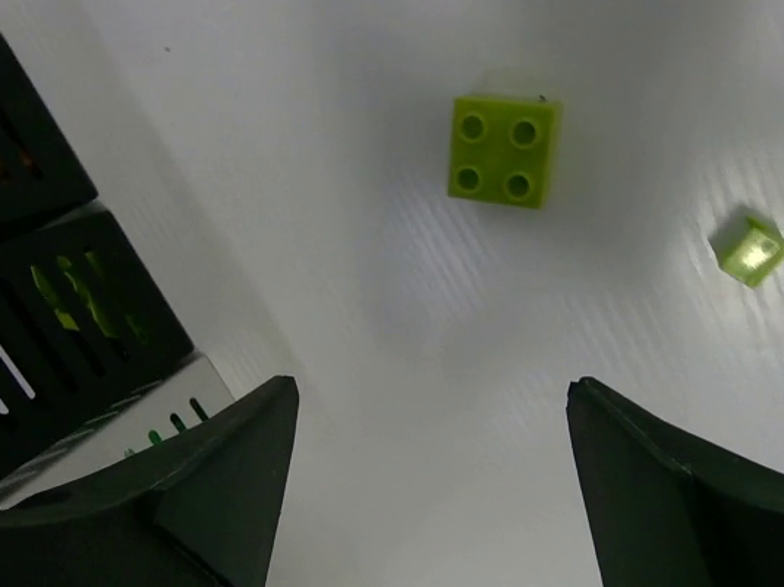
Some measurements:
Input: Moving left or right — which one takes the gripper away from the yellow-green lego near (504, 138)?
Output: Left.
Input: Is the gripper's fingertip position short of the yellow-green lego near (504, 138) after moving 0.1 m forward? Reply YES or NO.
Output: NO.
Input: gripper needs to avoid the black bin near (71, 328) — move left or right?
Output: Right.
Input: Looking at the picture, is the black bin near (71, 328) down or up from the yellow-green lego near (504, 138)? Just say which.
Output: Down.
